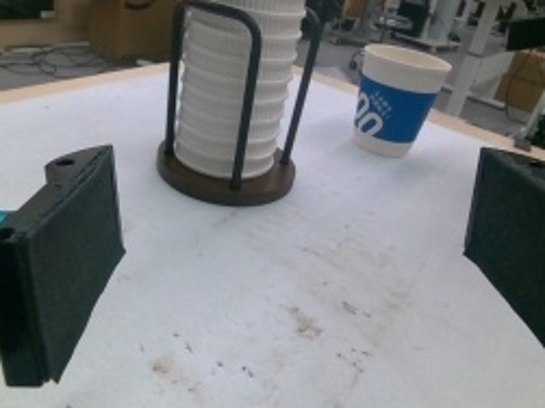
The distance from the camera to the cup at [402, 74] is 16.1 inches.
Edge to edge, the cup at [402, 74] spans 2.5 inches.
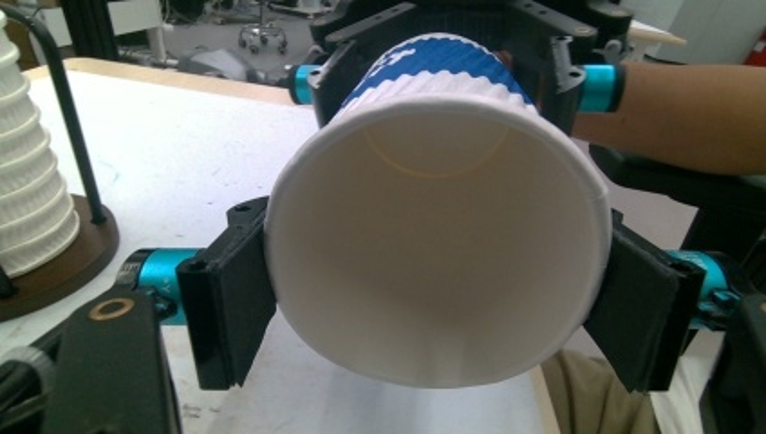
The distance from the camera to the cup at [472, 301] is 3.7 inches.
